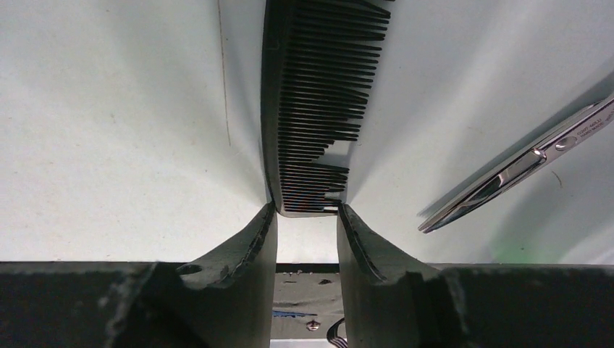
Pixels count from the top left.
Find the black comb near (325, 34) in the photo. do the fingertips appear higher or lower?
lower
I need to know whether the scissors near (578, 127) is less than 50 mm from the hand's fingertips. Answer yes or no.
no
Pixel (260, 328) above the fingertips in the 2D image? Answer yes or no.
no
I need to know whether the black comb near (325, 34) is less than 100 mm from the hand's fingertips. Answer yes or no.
yes
